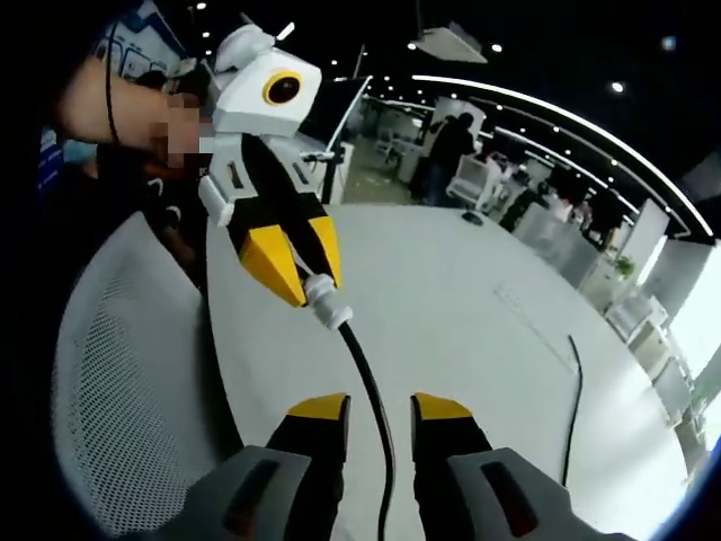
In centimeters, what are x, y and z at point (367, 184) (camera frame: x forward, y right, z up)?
(347.5, -4.5, 147.9)

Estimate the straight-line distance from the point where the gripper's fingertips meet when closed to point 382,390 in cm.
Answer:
16.2

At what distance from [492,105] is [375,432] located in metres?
5.944

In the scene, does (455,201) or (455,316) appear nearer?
(455,316)

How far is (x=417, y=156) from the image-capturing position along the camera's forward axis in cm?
368.7

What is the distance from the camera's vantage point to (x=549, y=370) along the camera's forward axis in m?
0.359

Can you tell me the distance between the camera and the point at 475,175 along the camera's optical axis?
2438mm

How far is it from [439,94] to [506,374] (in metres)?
6.084

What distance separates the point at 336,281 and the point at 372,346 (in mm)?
201

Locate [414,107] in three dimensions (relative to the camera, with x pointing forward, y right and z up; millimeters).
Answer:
(4377, 995, 3969)

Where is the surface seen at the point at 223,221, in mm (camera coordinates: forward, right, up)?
(113, -83, 33)

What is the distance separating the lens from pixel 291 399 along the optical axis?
23.0 cm

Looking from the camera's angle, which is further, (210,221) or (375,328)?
(210,221)

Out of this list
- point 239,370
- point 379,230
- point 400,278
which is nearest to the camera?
point 239,370

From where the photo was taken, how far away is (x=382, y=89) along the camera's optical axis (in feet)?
13.869

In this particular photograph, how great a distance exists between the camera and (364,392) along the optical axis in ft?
0.856

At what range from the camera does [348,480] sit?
17.3 centimetres

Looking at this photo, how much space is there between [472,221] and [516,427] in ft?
2.725

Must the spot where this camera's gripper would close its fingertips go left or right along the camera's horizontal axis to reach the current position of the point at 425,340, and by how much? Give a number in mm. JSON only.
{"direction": "right", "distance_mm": 80}

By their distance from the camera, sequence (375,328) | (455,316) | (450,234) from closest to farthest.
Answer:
(375,328)
(455,316)
(450,234)

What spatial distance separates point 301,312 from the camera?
33.1 centimetres

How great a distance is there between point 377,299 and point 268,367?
0.212 metres

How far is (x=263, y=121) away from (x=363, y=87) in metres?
0.490

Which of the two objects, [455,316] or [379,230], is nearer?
[455,316]

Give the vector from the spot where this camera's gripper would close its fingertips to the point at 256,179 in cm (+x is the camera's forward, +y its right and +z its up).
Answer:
(0.8, -7.9, 12.8)

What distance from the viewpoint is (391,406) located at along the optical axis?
0.254 metres

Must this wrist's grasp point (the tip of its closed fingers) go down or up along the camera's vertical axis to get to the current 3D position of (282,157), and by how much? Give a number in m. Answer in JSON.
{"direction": "up", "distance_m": 0.153}
